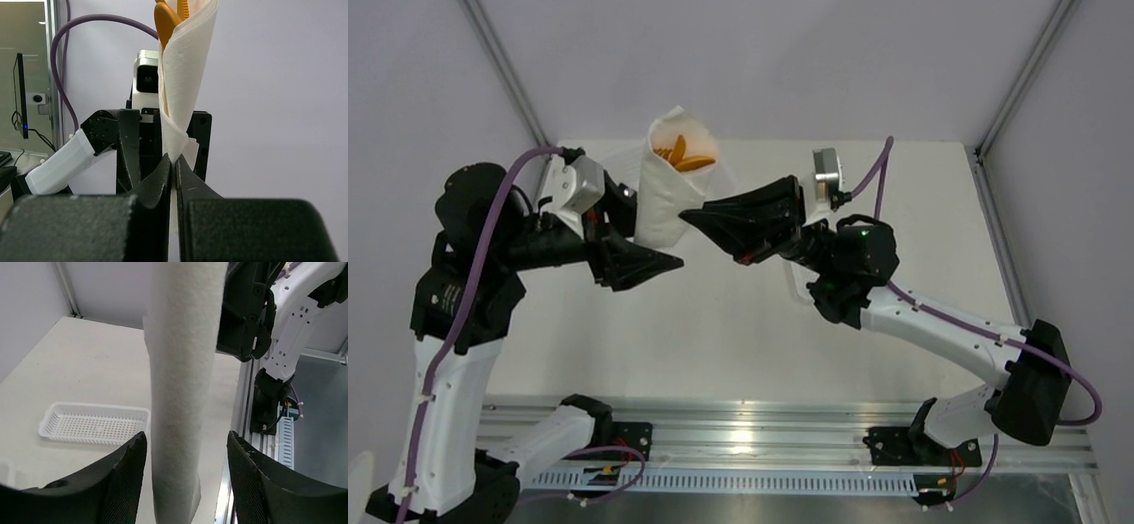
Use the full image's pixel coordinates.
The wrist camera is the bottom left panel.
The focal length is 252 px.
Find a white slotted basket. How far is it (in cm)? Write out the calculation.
Position in the image: (93, 423)
Edges: (93, 444), (96, 404)
Apparent size = sqrt((96 - 93)^2 + (444 - 404)^2) = 40 px
Real size ≈ 11.1 cm
Depth = focal length * real size / apparent size = 252 * 11.1 / 40 = 69.9 cm
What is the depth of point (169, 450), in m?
0.09
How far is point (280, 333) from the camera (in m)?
0.54
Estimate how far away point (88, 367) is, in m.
0.81
